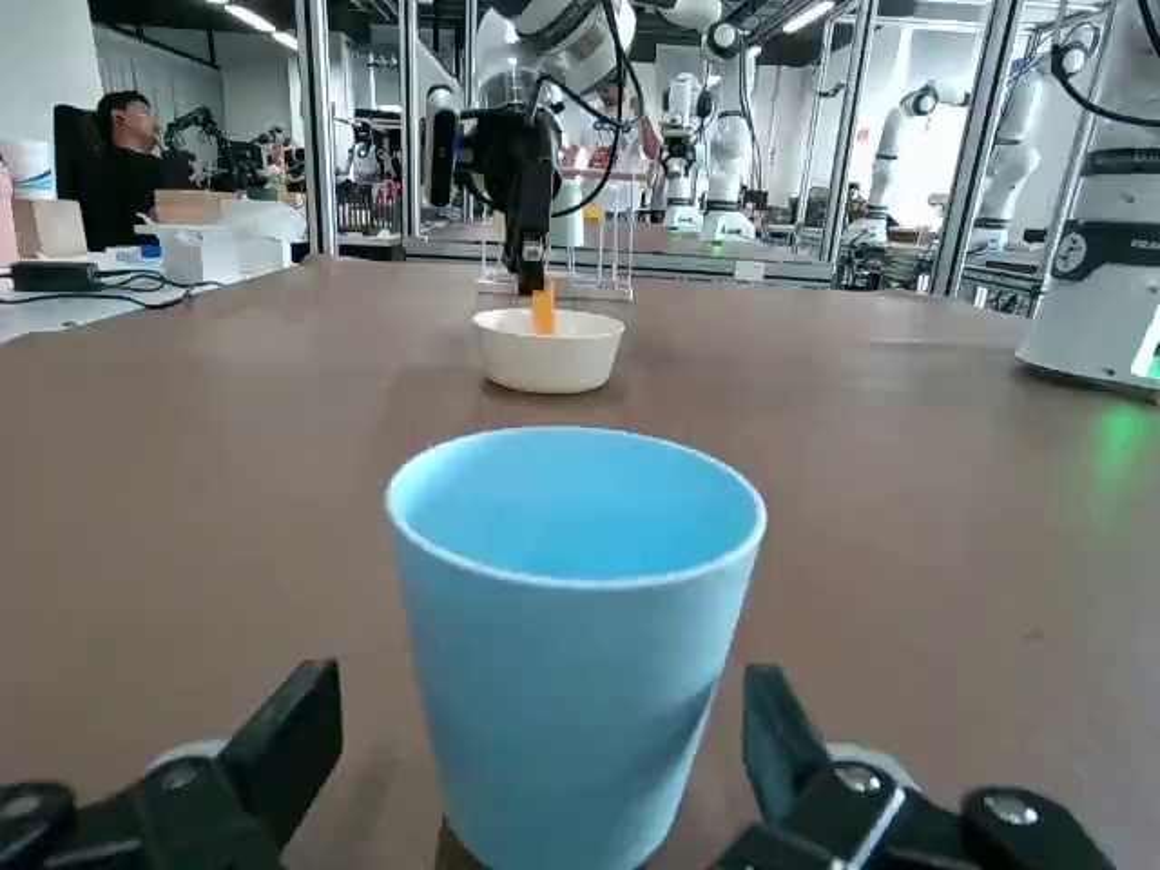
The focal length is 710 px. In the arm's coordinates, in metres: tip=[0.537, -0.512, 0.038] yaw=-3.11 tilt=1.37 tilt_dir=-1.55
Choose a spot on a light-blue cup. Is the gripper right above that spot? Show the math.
Light-blue cup: pixel (575, 635)
Going straight down, the gripper lands at: (541, 820)
Gap right in the picture ≈ 0.005 m
Gap up in the picture ≈ -0.031 m (measured in the arm's xy plane; from this camera angle, the point appears above the landing spot)
Picture right, in the arm's axes = (cos(yaw), sin(yaw)) = (cos(-3.11), sin(-3.11)) = (-1.000, -0.032)
Picture up, in the arm's axes = (-sin(yaw), cos(yaw)) = (0.032, -1.000)
Move = gap right * picture right + gap up * picture up = 0.005 * (-1.000, -0.032) + (-0.031) * (0.032, -1.000) = (-0.006, 0.031) m
Goal = tip + move = (0.537, -0.512) + (-0.006, 0.031) = (0.531, -0.481) m
Length of the move = sqrt((-0.006)^2 + 0.031^2) = 0.032 m
Lined up (within 0.02 m)? 0.032 >= 0.02, so no
